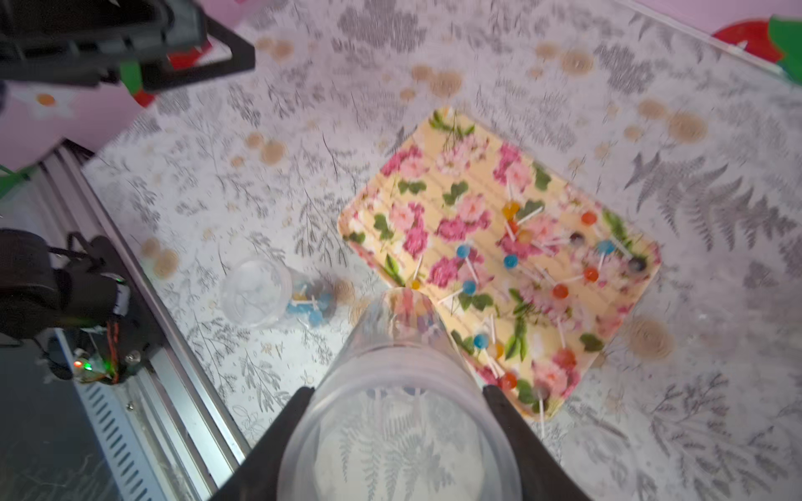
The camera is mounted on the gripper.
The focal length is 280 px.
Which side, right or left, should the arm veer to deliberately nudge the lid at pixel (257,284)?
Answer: left
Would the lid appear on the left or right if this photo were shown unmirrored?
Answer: left
